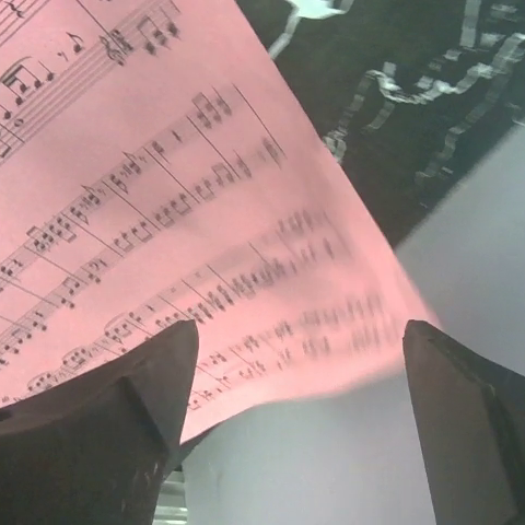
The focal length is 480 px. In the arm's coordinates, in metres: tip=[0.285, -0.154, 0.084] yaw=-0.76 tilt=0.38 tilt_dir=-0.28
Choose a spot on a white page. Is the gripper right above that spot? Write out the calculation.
White page: at (101, 194)
Spot straight below the gripper: (245, 216)
Error right in the picture ~ -0.052 m
Error up in the picture ~ 0.021 m
Picture right, in the arm's axes = (cos(yaw), sin(yaw)) = (cos(-0.76), sin(-0.76)) = (0.725, -0.689)
Picture up, in the arm's axes = (-sin(yaw), cos(yaw)) = (0.689, 0.725)
Move = error right * picture right + error up * picture up = -0.052 * (0.725, -0.689) + 0.021 * (0.689, 0.725) = (-0.023, 0.051) m
Target = tip + move = (0.285, -0.154) + (-0.023, 0.051) = (0.262, -0.103) m
Length of the move = sqrt((-0.023)**2 + 0.051**2) = 0.056 m
Lined up (within 0.02 m)? 0.056 >= 0.02, so no
